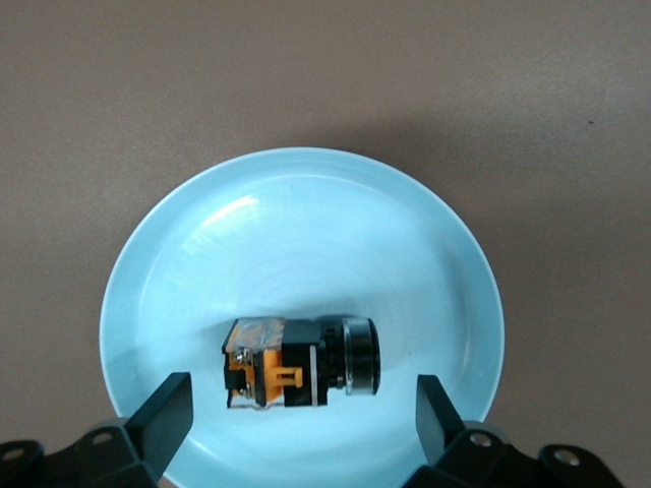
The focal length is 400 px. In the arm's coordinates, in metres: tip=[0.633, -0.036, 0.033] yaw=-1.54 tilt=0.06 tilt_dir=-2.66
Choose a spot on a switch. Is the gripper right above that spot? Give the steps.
Switch: pixel (300, 364)
Where the gripper would land: (304, 394)
Error right in the picture ≈ -0.001 m
Error up in the picture ≈ 0.014 m
Picture right, in the arm's axes = (cos(yaw), sin(yaw)) = (cos(-1.54), sin(-1.54)) = (0.031, -1.000)
Picture up, in the arm's axes = (-sin(yaw), cos(yaw)) = (1.000, 0.031)
Move = error right * picture right + error up * picture up = -0.001 * (0.031, -1.000) + 0.014 * (1.000, 0.031) = (0.014, 0.001) m
Goal = tip + move = (0.633, -0.036) + (0.014, 0.001) = (0.647, -0.035) m
Length of the move = sqrt(0.014^2 + 0.001^2) = 0.014 m
Lined up (within 0.02 m)? 0.014 < 0.02, so yes
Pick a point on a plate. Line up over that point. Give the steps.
Plate: pixel (304, 219)
Where the gripper would land: (304, 394)
Error right in the picture ≈ 0.001 m
Error up in the picture ≈ 0.072 m
Picture right, in the arm's axes = (cos(yaw), sin(yaw)) = (cos(-1.54), sin(-1.54)) = (0.031, -1.000)
Picture up, in the arm's axes = (-sin(yaw), cos(yaw)) = (1.000, 0.031)
Move = error right * picture right + error up * picture up = 0.001 * (0.031, -1.000) + 0.072 * (1.000, 0.031) = (0.072, 0.001) m
Goal = tip + move = (0.633, -0.036) + (0.072, 0.001) = (0.705, -0.035) m
Length of the move = sqrt(0.072^2 + 0.001^2) = 0.072 m
Lined up before the move (within 0.02 m)? 0.072 >= 0.02, so no
